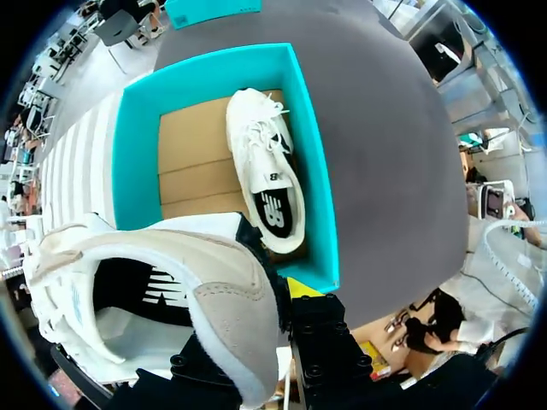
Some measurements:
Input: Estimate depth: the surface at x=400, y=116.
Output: 34.4 cm
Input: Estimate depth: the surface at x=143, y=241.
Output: 7.1 cm
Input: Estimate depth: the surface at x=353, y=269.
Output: 34.8 cm
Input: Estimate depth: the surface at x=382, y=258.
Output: 35.0 cm
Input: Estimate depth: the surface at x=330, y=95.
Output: 33.7 cm
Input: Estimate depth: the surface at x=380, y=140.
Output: 34.3 cm
